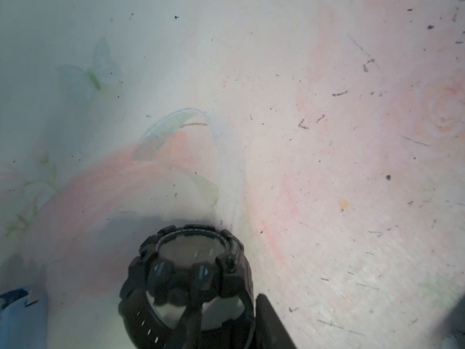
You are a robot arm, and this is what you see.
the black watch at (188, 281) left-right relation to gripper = Left.
